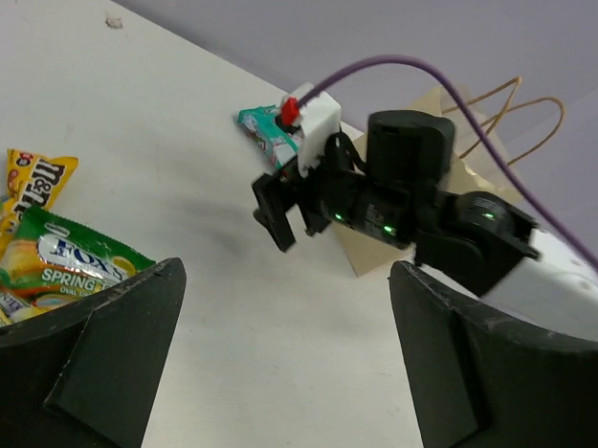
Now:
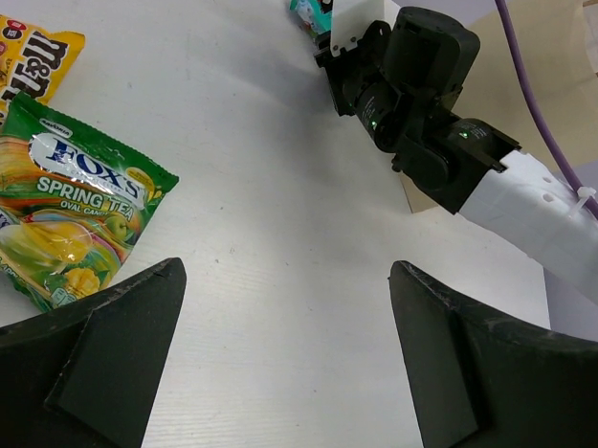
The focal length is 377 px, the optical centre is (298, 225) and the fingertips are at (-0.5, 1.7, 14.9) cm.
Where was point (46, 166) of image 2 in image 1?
[50, 259]
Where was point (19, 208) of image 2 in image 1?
[26, 296]
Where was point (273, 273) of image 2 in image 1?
[241, 337]
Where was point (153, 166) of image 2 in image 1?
[134, 254]
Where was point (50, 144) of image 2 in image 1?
[53, 242]
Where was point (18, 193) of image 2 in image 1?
[25, 284]
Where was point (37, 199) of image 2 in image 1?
[41, 287]
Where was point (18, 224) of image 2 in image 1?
[29, 307]
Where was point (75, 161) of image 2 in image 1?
[72, 254]
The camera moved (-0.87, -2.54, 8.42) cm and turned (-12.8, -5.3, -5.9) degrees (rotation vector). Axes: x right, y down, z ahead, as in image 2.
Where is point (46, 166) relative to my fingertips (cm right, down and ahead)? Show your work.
Same point in image 1: (50, 259)
Lens distortion: small
Corrected for the turn = (50, 259) rotated by (12.8, 5.3, 5.9) degrees = (97, 152)
Disparity in x = 97 − 46 = 51 px
Pixels from centre = 97 − 298 = -201 px
Depth = (focal length × move right − pixels from centre × move ahead) / disparity = (377 × (-0.87) − (-201) × 8.42) / 51 = (-327.99 − (-1692.42)) / 51 = 1364.43 / 51 = 26.8 cm
Right of the camera ≈ -18.2 cm
Down from the camera ≈ -4.3 cm
From the fingertips = (right, down, depth) − fingertips = (-18.2, -4.3, 26.8) − (-0.5, 1.7, 14.9) = (-17.7, -6.0, 11.9) cm
Between the fingers? no
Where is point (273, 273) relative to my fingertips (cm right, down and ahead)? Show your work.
Same point in image 1: (241, 337)
Lens distortion: small
Corrected for the turn = (241, 337) rotated by (12.8, 5.3, 5.9) degrees = (271, 245)
Disparity in y = 245 − 273 = -28 px
Pixels from centre = 245 − 225 = 20 px
Depth = (focal length × move down − pixels from centre × move ahead) / disparity = (377 × (-2.54) − 20 × 8.42) / (-28) = (-957.58 − 168.4) / (-28) = -1125.98 / (-28) = 40.2 cm
Right of the camera = (x − centre x) × depth / focal length = (273 − 298) × 40.2 / 377 = -2.7 cm
Down from the camera = (y − centre y) × depth / focal length = (273 − 225) × 40.2 / 377 = 5.1 cm
From the fingertips = (right, down, depth) − fingertips = (-2.7, 5.1, 40.2) − (-0.5, 1.7, 14.9) = (-2.2, 3.4, 25.3) cm
Between the fingers? no
